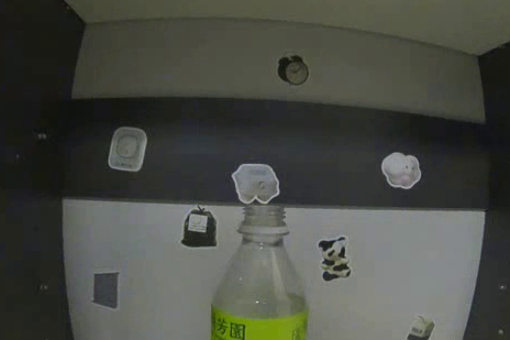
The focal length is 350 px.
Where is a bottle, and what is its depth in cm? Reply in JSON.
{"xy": [258, 298], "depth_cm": 19.3}
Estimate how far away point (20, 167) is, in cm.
25.3
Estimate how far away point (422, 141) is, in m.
0.36
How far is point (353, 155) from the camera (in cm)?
35.3
